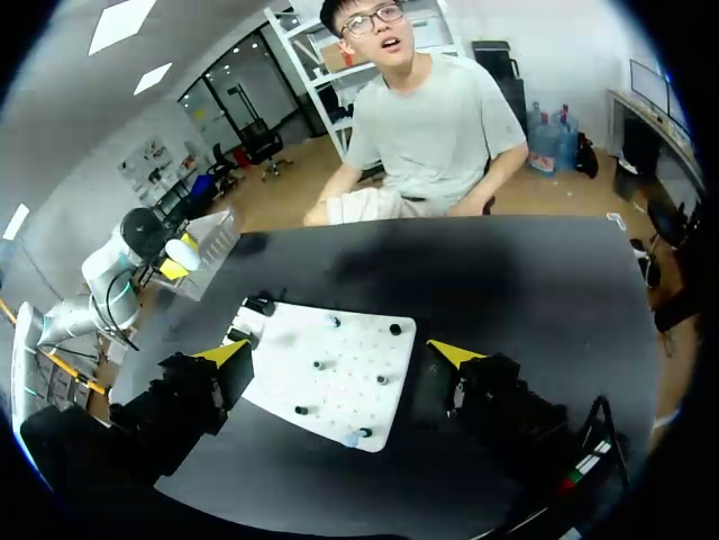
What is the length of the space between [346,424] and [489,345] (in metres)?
0.175

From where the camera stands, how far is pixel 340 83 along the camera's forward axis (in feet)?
5.694

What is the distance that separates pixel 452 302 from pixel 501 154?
0.528m

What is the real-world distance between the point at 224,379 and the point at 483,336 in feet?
0.823

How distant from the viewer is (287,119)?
362.1 cm

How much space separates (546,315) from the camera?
200 millimetres

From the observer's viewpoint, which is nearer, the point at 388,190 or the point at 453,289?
the point at 453,289

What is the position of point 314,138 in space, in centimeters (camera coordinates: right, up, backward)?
(-55.4, 209.0, -361.7)

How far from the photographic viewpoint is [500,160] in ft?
1.710

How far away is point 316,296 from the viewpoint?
358mm

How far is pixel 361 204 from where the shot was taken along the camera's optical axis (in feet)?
2.134

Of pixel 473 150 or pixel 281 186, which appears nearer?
pixel 473 150

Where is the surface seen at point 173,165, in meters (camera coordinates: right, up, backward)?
(-3.248, 1.815, -3.318)

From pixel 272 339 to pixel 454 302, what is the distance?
25.4 centimetres

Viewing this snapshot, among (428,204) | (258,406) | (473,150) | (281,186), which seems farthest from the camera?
(281,186)

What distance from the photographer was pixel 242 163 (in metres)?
4.246

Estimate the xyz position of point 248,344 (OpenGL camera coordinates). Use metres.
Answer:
(-0.047, -0.039, -0.102)

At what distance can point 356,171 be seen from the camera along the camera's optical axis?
71.8 centimetres

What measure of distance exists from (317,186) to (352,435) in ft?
7.659

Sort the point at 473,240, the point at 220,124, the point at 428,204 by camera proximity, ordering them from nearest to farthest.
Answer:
the point at 473,240
the point at 428,204
the point at 220,124

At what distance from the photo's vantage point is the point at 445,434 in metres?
0.173

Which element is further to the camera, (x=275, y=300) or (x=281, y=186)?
(x=281, y=186)

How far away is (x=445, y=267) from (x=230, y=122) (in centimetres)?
490.6
